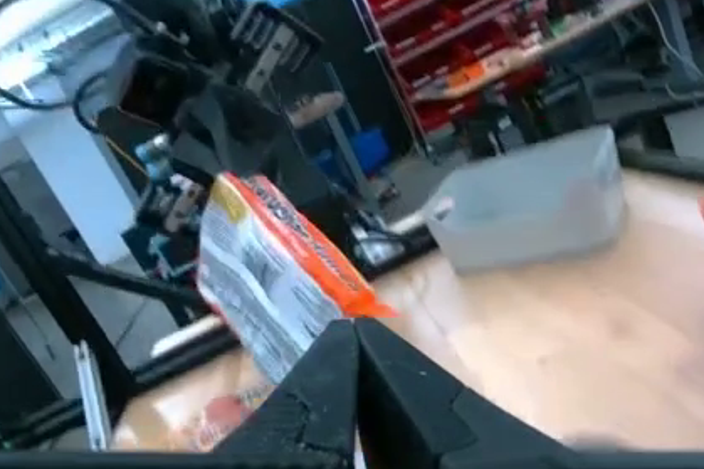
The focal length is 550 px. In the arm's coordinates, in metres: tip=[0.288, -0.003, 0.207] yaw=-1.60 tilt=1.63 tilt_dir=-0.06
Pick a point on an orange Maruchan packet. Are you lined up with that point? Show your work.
Orange Maruchan packet: at (296, 296)
Going straight down, the gripper lands: below the picture
Error right in the picture ~ -0.035 m
Error up in the picture ~ 0.161 m
Picture right, in the arm's axes = (cos(yaw), sin(yaw)) = (cos(-1.60), sin(-1.60)) = (-0.029, -1.000)
Picture up, in the arm's axes = (-sin(yaw), cos(yaw)) = (1.000, -0.029)
Move = error right * picture right + error up * picture up = -0.035 * (-0.029, -1.000) + 0.161 * (1.000, -0.029) = (0.162, 0.030) m
Target = tip + move = (0.288, -0.003) + (0.162, 0.030) = (0.450, 0.027) m
Distance to move = sqrt(0.162**2 + 0.030**2) = 0.165 m
Lined up (within 0.02 m)? 0.165 >= 0.02, so no
